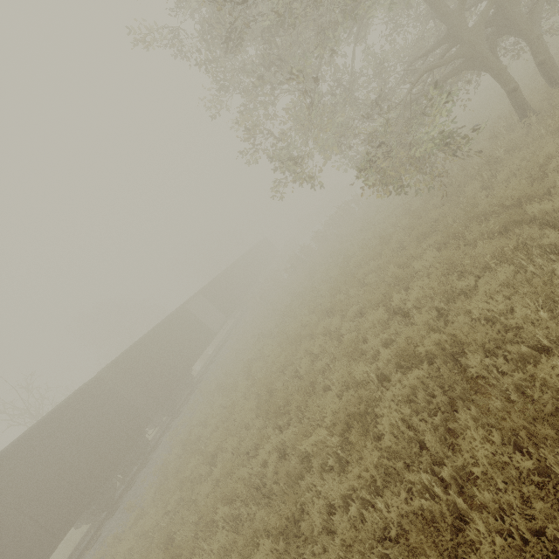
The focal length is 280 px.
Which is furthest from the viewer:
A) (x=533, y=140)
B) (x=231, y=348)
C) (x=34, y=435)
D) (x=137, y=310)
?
(x=137, y=310)

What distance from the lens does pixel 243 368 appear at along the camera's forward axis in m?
13.6

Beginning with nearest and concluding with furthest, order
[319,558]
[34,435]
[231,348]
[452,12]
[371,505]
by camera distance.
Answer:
[319,558], [371,505], [452,12], [34,435], [231,348]

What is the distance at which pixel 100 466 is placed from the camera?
11828mm

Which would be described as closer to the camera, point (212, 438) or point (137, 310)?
point (212, 438)

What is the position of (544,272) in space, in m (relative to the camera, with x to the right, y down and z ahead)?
(4.39, -0.11, 4.62)

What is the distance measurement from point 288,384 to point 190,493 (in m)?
4.28

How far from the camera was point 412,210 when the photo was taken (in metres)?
12.2

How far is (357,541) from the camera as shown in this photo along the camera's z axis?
347 cm

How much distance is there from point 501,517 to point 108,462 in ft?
47.4

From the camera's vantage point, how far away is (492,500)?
113 inches

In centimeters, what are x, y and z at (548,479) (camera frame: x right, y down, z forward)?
(259, 193, 269)

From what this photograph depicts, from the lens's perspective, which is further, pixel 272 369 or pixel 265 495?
pixel 272 369

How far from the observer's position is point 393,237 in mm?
10562

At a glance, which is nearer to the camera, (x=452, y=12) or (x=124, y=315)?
(x=452, y=12)

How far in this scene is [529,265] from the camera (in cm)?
461

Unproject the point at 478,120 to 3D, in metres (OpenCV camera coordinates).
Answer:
(10.20, -8.18, 14.34)

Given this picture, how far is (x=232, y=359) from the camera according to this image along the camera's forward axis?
60.6 ft

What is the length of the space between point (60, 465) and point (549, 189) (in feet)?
58.8

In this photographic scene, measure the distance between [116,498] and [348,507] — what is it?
42.3 feet

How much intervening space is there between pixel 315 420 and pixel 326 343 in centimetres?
304

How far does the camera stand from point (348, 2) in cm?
736
